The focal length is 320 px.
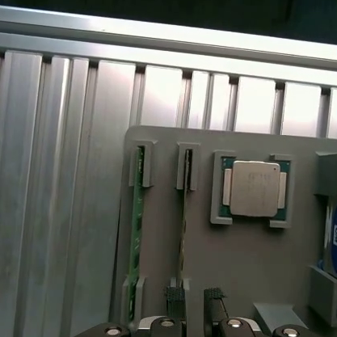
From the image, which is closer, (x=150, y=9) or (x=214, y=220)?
(x=214, y=220)

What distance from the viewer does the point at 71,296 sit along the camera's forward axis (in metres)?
0.267

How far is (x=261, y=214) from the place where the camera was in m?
0.247

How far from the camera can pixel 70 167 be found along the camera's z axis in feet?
0.889

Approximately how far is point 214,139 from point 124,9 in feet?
3.383

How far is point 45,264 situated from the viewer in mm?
269

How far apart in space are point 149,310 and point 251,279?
0.088 meters

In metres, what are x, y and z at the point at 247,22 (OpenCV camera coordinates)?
(0.282, -0.516, 1.129)

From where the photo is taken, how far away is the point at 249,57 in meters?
0.275

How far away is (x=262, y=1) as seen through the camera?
44.66 inches

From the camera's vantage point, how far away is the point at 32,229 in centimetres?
27.0

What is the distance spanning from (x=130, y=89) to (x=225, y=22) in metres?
0.994

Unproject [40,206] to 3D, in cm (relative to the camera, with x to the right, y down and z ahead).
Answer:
(-10.8, 3.2, 27.1)

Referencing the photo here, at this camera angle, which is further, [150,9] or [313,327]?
[150,9]

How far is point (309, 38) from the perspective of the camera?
1.129 meters

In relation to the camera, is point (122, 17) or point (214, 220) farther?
point (122, 17)

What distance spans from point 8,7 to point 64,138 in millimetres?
119
